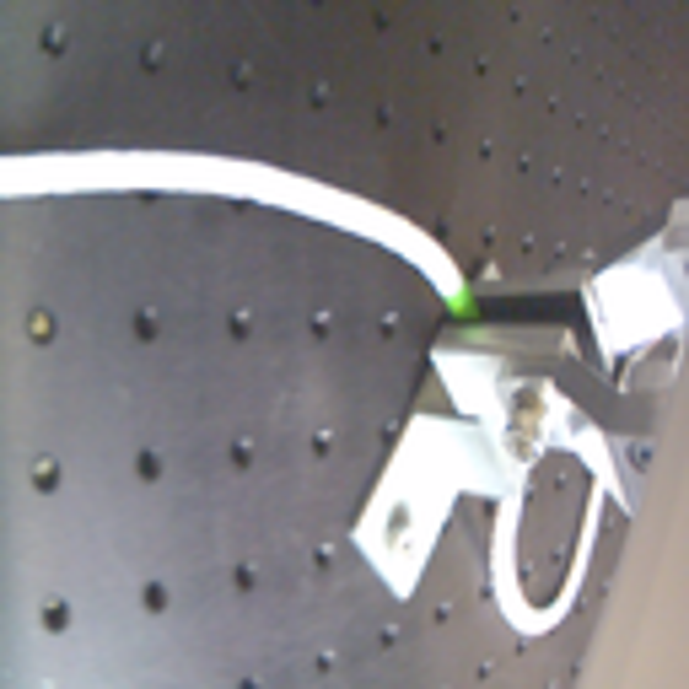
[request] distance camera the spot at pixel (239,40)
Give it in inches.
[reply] Roughly 5.5 inches.
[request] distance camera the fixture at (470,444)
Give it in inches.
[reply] Roughly 6.4 inches.
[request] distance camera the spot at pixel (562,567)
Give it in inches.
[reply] Roughly 9.1 inches.
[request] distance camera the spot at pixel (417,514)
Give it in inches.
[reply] Roughly 6.8 inches.
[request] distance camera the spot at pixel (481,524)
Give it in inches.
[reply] Roughly 7.7 inches.
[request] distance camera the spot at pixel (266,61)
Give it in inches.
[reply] Roughly 5.7 inches.
